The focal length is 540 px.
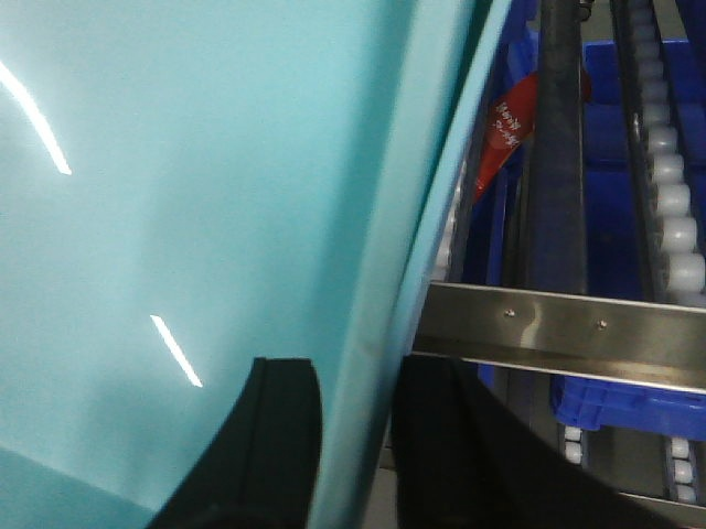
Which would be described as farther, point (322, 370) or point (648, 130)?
point (648, 130)

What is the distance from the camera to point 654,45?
0.54 meters

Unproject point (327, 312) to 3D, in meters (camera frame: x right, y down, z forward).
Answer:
(-0.008, 0.021, 0.173)

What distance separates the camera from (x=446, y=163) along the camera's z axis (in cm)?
12.1

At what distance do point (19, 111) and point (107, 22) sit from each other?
4.6 centimetres

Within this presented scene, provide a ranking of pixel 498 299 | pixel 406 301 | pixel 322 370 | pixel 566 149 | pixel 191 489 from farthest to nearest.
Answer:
pixel 566 149 → pixel 498 299 → pixel 322 370 → pixel 406 301 → pixel 191 489

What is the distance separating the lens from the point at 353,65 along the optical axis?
0.580 ft

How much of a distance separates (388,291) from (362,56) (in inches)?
3.64

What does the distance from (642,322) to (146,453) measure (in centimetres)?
27.6

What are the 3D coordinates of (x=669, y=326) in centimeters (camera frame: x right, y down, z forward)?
(18.2, 4.7, 31.8)

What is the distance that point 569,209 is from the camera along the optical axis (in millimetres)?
372

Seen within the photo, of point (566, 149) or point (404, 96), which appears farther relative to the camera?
point (566, 149)

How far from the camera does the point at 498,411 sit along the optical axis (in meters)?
0.09

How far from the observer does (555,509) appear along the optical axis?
6.5 centimetres

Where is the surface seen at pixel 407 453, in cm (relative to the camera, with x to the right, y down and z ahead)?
(0.9, 3.3, 8.8)

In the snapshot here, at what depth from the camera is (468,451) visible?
0.08 metres

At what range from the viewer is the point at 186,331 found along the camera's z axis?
0.604ft

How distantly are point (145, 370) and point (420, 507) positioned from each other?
138mm

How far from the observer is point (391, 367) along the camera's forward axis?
0.11m

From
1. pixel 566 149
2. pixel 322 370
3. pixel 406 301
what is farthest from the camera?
pixel 566 149

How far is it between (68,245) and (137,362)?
0.162ft

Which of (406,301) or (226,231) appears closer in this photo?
(406,301)

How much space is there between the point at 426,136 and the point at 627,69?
0.50 m
